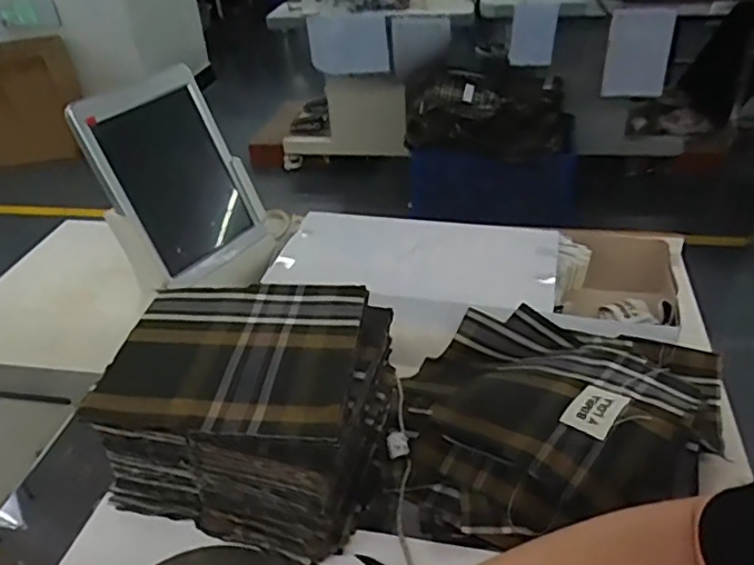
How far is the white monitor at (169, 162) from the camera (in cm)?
67.8
